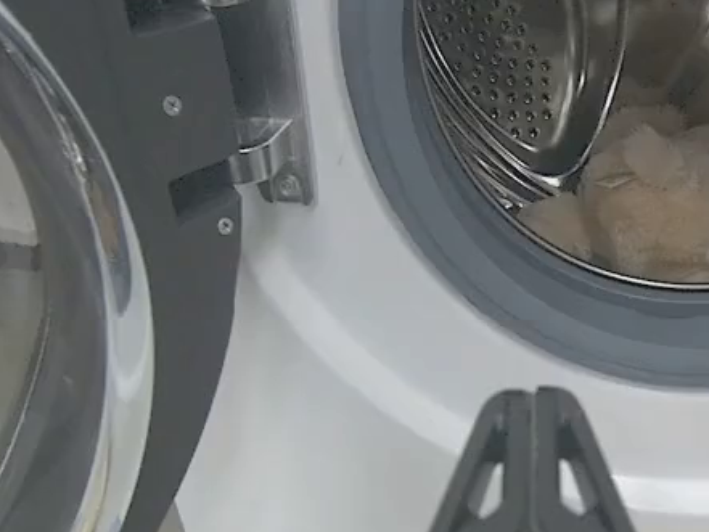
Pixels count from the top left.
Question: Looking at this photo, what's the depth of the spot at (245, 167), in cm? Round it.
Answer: Estimated at 37 cm.

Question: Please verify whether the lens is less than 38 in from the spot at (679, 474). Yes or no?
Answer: yes

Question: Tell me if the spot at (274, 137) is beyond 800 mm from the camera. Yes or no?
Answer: no

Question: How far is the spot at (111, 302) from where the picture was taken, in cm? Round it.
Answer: The depth is 25 cm.

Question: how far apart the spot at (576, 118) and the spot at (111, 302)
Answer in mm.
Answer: It's about 569 mm.

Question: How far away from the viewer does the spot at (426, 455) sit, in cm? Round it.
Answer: I'd say 46 cm.

